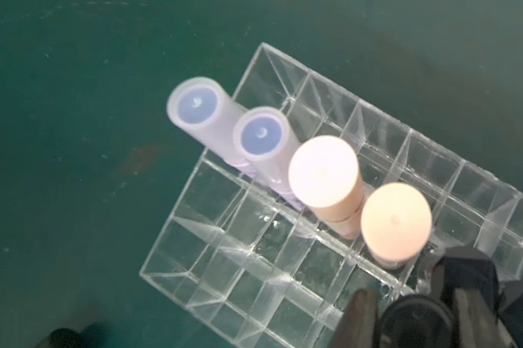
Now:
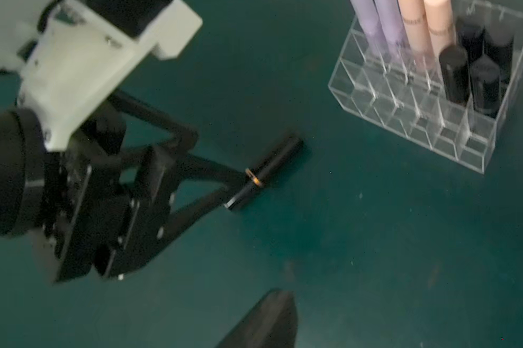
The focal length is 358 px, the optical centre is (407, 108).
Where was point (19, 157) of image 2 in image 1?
out of view
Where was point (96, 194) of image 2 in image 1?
out of view
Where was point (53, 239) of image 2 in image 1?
out of view
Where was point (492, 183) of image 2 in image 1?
out of view
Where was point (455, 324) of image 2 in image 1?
out of view
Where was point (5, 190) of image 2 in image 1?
out of view
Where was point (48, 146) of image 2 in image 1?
out of view
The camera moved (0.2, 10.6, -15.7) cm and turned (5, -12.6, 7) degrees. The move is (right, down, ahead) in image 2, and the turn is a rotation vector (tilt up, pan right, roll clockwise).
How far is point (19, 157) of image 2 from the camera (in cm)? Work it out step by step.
Match in image 1: out of view, so can't triangulate
Estimated depth ≈ 16.4 cm
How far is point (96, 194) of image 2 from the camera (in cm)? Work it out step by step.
Match in image 1: out of view, so can't triangulate
Estimated depth ≈ 17.4 cm
